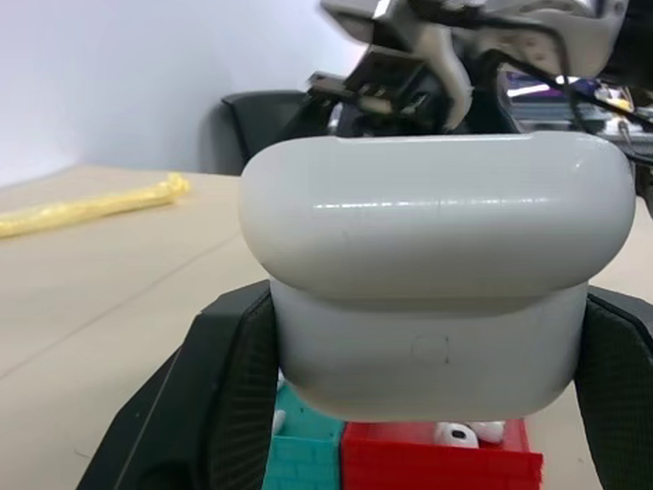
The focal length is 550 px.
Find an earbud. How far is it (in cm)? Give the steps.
Pixel: (449, 433)
Edges: (435, 432), (475, 437)
Size in the image = √((475 − 435)² + (437 − 432)²) = 40 px
Physical size ≈ 1.7 cm
Depth = focal length × physical size / size in the image = 550 × 1.7 / 40 = 23.4 cm
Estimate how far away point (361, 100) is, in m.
0.289
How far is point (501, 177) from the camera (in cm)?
7.5
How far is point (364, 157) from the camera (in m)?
0.079
